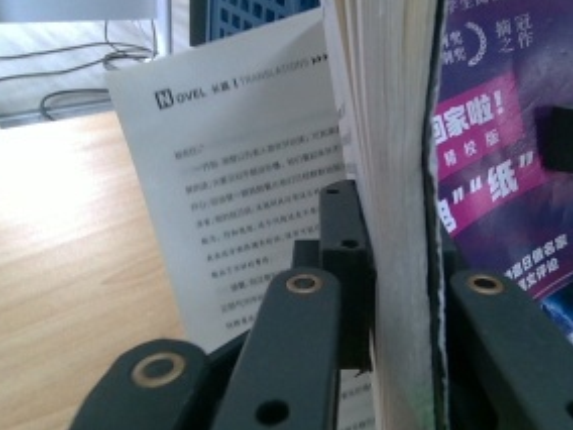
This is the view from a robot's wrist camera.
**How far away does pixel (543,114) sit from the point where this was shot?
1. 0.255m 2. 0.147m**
2. 0.147m

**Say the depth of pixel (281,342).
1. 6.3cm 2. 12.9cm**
1. 6.3cm

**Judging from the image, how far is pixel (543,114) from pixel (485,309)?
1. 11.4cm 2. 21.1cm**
1. 11.4cm

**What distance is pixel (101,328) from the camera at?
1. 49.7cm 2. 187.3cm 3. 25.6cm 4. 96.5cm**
3. 25.6cm

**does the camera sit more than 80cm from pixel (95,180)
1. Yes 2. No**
2. No

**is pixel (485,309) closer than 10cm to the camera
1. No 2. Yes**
2. Yes

